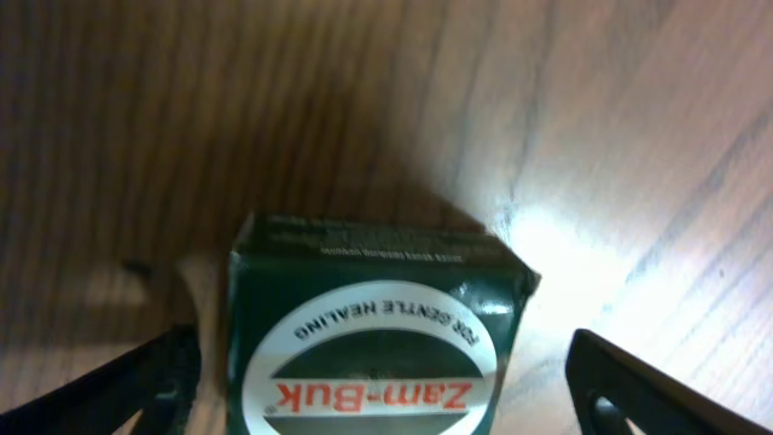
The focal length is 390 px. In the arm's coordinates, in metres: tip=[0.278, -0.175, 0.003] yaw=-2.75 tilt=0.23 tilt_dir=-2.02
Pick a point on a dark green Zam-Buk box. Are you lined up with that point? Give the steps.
Dark green Zam-Buk box: pixel (377, 308)
Going straight down, the gripper lands at: (382, 359)
Error right in the picture ≈ -0.004 m
Error up in the picture ≈ 0.020 m
Picture right, in the arm's axes = (cos(yaw), sin(yaw)) = (cos(-2.75), sin(-2.75)) = (-0.924, -0.382)
Picture up, in the arm's axes = (-sin(yaw), cos(yaw)) = (0.382, -0.924)
Move = error right × picture right + error up × picture up = -0.004 × (-0.924, -0.382) + 0.020 × (0.382, -0.924) = (0.011, -0.017) m
New position = tip + move = (0.278, -0.175) + (0.011, -0.017) = (0.289, -0.192) m
Distance to move = √(0.011² + (-0.017)²) = 0.02025 m
Lined up (within 0.02 m)? 0.02025 ≥ 0.02, so no
